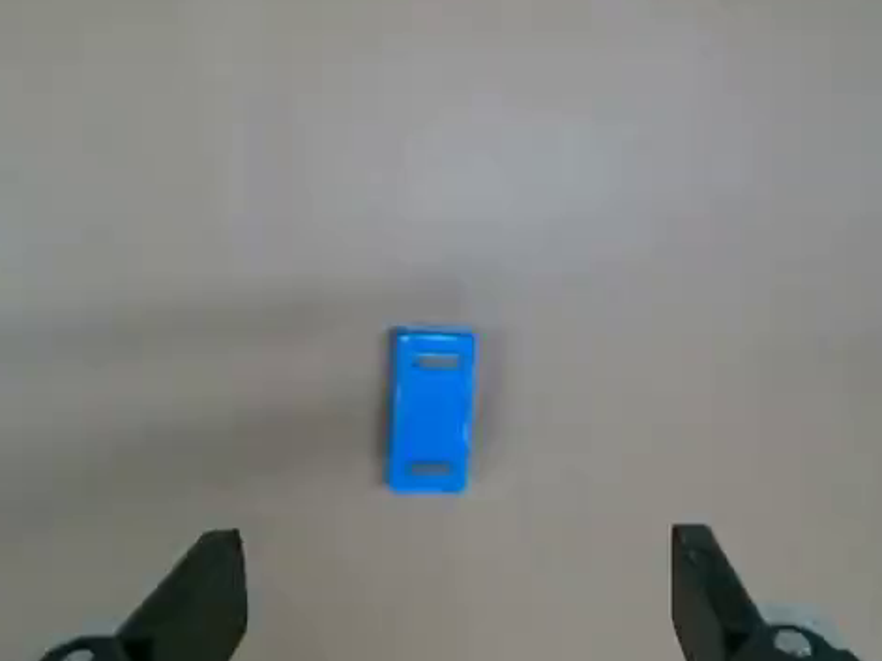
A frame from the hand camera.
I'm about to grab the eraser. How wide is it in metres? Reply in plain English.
About 0.057 m, judging by the image.
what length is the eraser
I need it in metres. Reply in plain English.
Around 0.110 m long.
